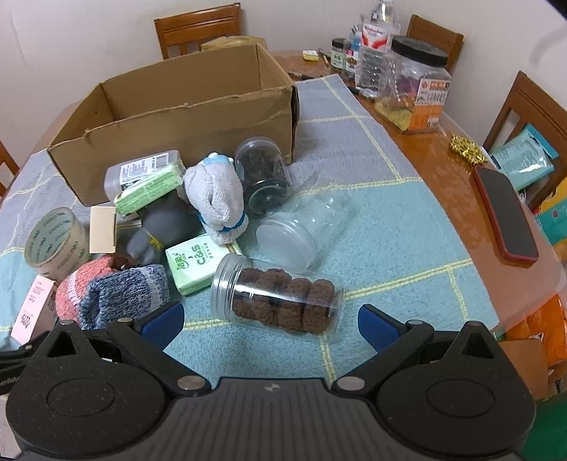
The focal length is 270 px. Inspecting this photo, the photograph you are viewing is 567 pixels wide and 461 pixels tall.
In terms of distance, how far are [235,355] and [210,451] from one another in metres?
0.172

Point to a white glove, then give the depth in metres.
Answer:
(218, 193), 0.194 metres

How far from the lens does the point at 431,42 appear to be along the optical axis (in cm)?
89.5

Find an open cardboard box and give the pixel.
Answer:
(194, 102)

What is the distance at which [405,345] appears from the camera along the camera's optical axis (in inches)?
2.84

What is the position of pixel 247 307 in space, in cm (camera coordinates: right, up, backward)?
(-2.5, -5.3, -18.0)

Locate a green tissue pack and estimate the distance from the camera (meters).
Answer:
(194,264), 0.220 meters

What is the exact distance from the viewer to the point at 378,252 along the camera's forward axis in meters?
0.249

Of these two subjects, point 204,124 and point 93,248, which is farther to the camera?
point 204,124

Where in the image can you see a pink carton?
(33, 305)

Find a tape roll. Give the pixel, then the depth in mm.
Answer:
(56, 240), 253 mm

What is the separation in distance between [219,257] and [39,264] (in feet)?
0.642

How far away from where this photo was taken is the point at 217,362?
18.9 centimetres

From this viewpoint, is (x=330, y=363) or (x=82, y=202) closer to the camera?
(x=330, y=363)

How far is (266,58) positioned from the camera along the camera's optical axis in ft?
1.076

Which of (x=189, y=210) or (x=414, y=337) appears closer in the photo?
(x=414, y=337)

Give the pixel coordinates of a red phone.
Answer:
(506, 215)

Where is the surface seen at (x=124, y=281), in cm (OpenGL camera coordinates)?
(-11.4, -3.5, -16.8)

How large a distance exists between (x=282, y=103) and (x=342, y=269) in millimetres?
173

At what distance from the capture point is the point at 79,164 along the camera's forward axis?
0.785 ft

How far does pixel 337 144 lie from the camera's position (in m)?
0.353

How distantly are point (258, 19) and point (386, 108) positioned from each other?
0.988 metres

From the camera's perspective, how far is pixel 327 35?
3.530 feet
